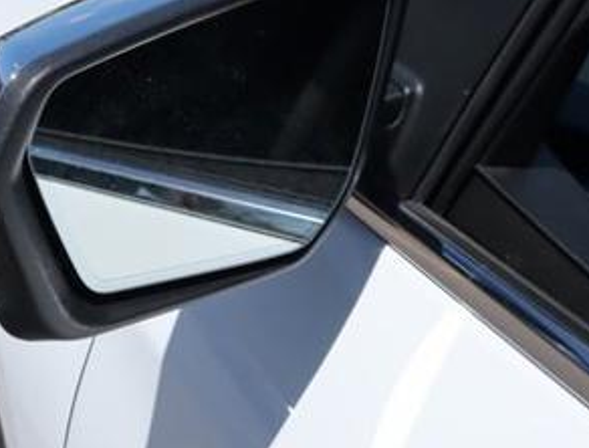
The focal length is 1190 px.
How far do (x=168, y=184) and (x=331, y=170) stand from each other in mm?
175

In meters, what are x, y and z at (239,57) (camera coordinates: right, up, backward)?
(-0.05, 0.16, -1.17)

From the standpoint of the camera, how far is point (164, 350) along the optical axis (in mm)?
1378

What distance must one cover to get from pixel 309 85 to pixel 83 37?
0.83 feet

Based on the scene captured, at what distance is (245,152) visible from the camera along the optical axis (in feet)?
3.90

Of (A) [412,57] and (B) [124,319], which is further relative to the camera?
(A) [412,57]

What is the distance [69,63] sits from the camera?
3.44 feet

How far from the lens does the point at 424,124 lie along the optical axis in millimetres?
1296

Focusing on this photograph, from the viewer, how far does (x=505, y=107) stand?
4.21ft

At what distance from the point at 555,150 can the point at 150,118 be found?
2.16 ft

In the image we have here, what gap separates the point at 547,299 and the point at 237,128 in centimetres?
34

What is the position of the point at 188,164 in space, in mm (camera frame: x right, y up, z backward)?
(-103, 58, -1164)

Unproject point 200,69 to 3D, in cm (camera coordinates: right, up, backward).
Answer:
(-9, 15, -115)

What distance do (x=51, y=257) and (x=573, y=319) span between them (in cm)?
49

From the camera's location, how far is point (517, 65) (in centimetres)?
127

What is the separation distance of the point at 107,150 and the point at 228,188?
0.42 ft

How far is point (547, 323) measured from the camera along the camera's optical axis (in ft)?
3.75

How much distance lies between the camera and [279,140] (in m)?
1.21

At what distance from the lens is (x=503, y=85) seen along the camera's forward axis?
1276mm
